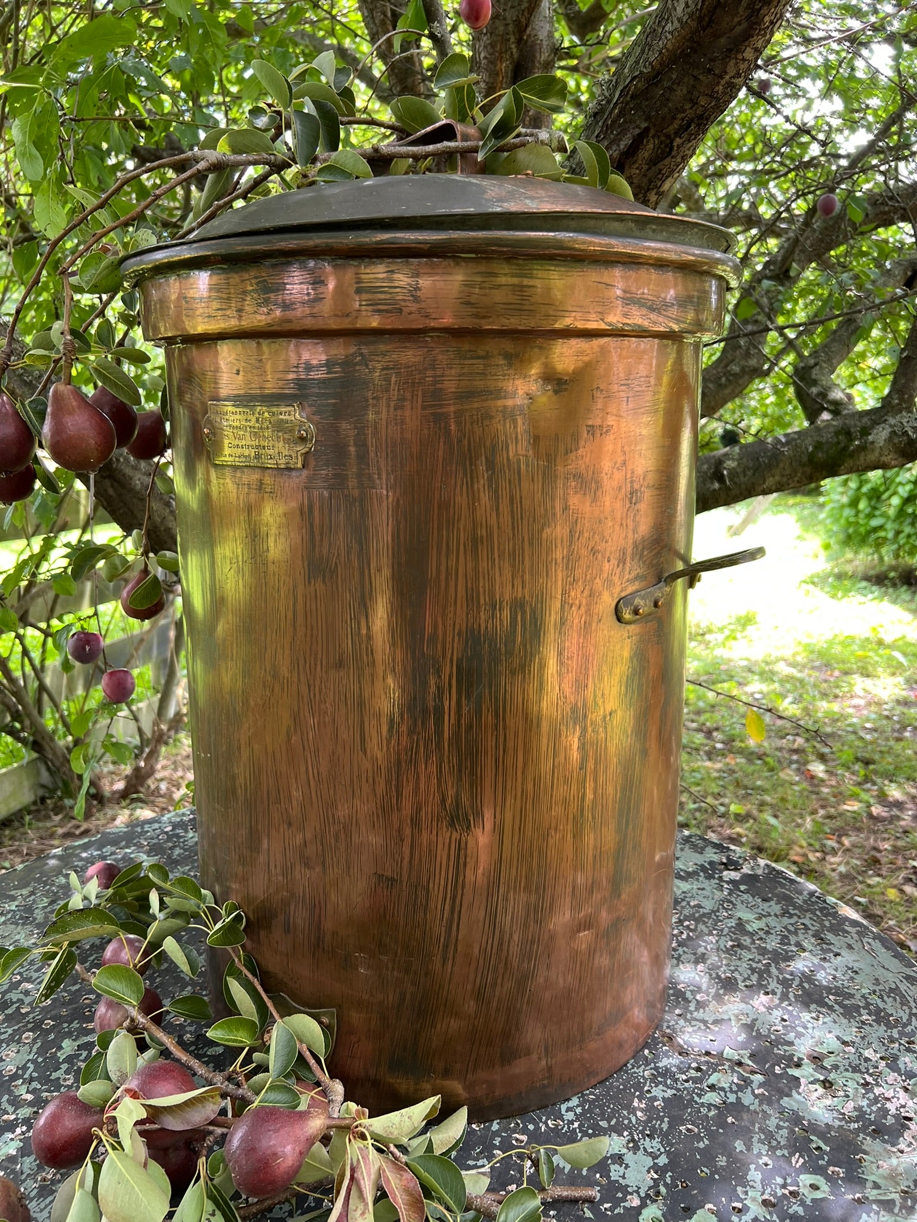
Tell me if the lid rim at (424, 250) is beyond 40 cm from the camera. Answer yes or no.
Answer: yes
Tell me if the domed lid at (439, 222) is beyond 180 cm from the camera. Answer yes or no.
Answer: no
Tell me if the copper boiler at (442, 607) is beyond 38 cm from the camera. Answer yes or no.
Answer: yes
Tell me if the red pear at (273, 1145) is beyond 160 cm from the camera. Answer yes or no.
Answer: no
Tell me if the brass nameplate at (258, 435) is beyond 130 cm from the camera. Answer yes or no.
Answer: no
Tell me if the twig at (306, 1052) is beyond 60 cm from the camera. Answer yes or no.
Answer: yes
